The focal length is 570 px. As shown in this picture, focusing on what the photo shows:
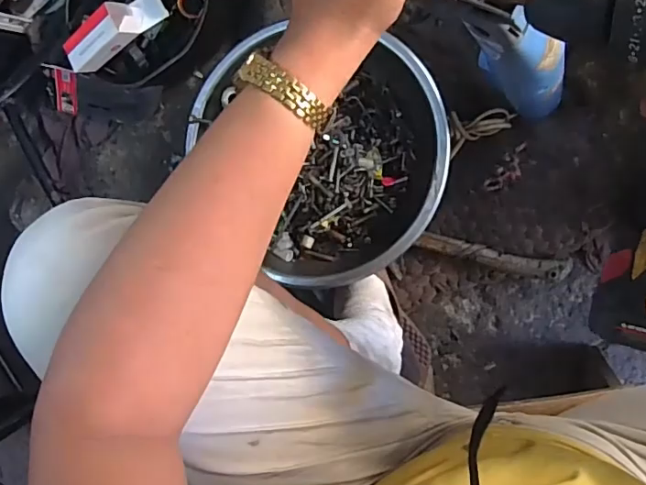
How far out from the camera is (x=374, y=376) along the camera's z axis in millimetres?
412

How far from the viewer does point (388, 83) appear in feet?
2.14

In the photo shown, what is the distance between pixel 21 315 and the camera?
302mm

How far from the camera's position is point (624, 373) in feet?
2.18

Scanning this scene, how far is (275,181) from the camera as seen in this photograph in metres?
0.27

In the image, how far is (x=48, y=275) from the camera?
0.30 metres

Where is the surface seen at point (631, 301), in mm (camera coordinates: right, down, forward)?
(181, 40, 300)

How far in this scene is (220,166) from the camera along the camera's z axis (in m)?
0.25

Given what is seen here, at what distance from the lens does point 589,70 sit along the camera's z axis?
613 mm

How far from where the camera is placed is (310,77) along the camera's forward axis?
0.864 feet

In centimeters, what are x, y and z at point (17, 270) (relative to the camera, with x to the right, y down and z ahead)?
(-18.5, 2.2, 30.8)
